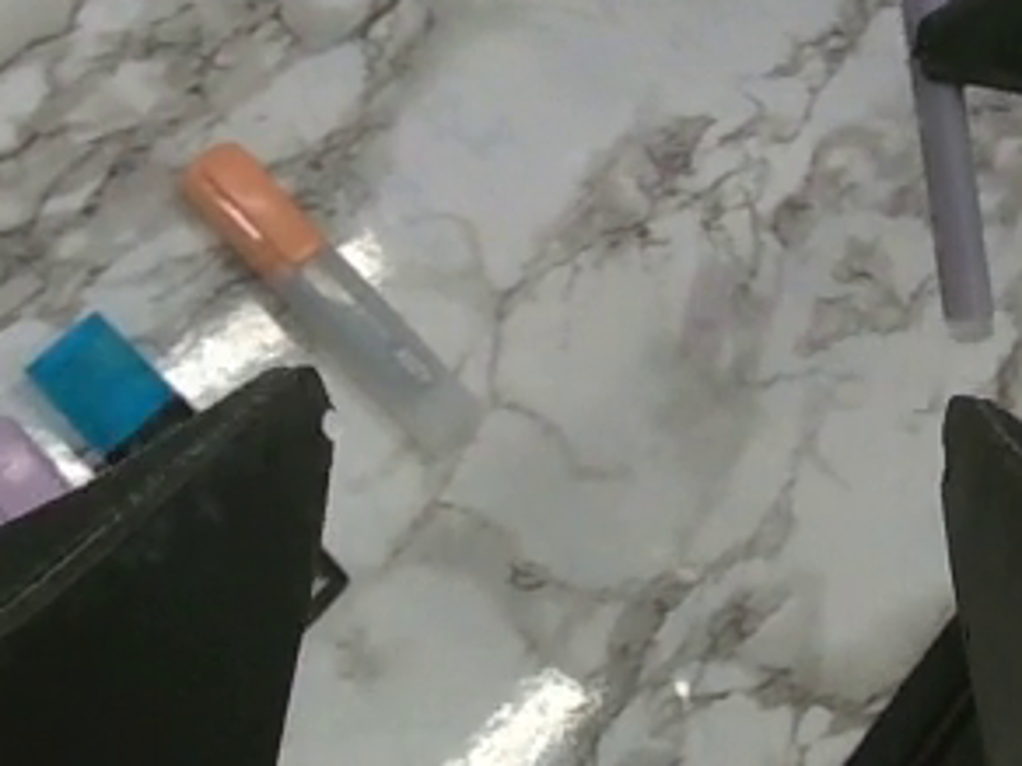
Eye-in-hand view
Query: Considering the gripper fingers open to 1 centimetre, is the marker at (x=344, y=320) too wide to fit between them?
Result: Yes.
Query: The orange cap at (x=229, y=187) needs to end up where the marker at (x=344, y=320) is; how far left/right, up/down and forward/back should it go by the camera's axes?
Result: 3.3 centimetres to the right, 4.0 centimetres down and 0.9 centimetres forward.
